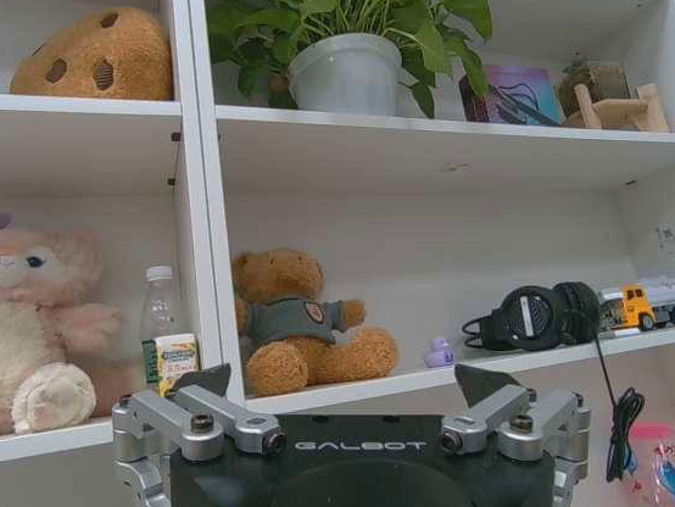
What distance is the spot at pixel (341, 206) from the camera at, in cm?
86.9 centimeters
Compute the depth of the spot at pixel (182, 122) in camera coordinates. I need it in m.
0.557 meters
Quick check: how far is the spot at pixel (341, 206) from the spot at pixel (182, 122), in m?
0.371 meters
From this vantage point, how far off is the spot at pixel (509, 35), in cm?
107.4 centimeters
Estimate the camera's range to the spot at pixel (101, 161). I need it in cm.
61.8 centimeters
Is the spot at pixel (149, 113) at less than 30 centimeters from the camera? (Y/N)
N
